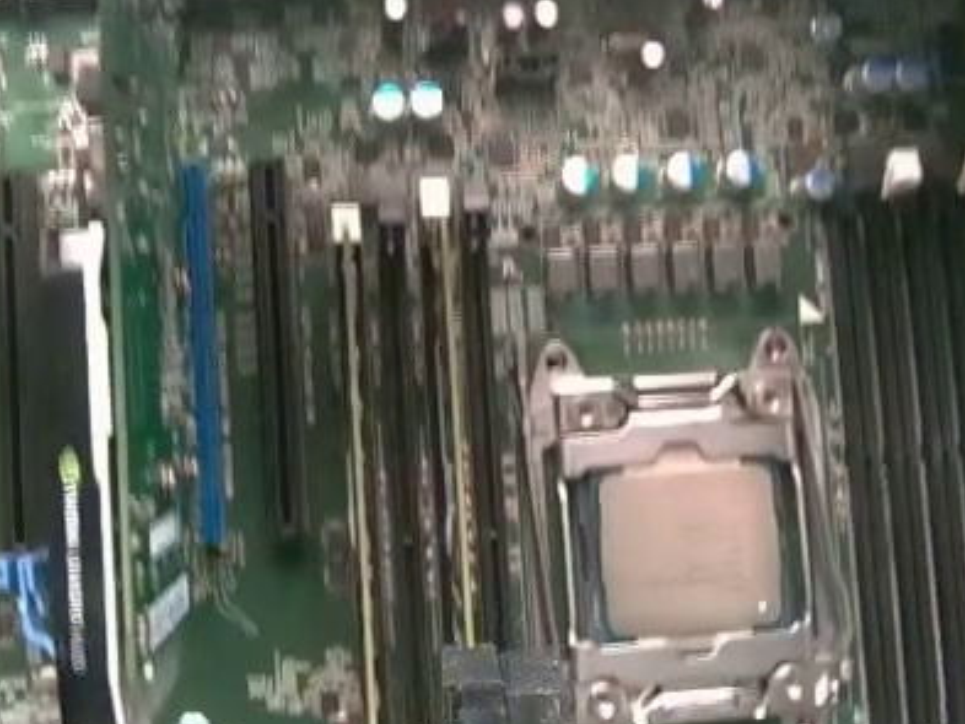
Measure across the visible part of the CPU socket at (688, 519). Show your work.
Actual size: about 8.4 cm
Endpoints: (669, 376), (715, 721)
Apparent size = sqrt((715 - 669)^2 + (721 - 376)^2) = 348 px
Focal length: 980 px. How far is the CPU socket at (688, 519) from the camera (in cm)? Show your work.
Depth = focal length * actual size / apparent size = 980 * 8.4 / 348 = 23.7 cm
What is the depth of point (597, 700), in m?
0.233
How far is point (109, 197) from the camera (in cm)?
16.8
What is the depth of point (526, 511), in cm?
23.7
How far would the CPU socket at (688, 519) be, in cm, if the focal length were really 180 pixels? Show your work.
Depth = focal length * actual size / apparent size = 180 * 8.4 / 348 = 4.3 cm
